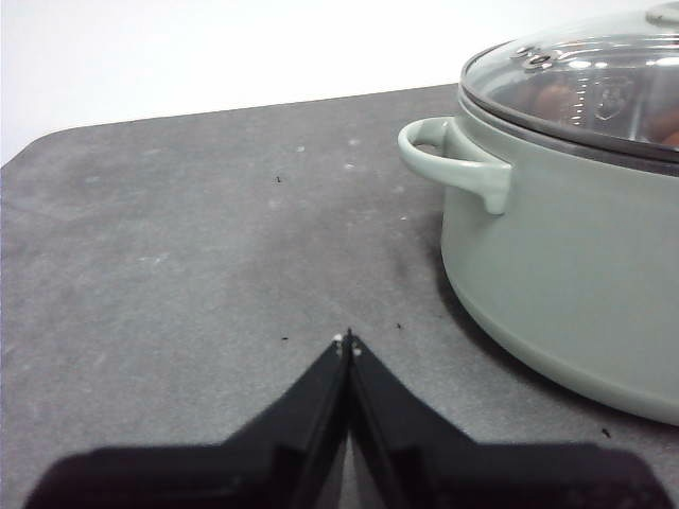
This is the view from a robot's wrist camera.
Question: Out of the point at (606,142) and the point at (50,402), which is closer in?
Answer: point at (606,142)

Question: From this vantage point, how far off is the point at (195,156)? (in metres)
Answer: 0.583

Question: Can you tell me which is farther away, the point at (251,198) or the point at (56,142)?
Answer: point at (56,142)

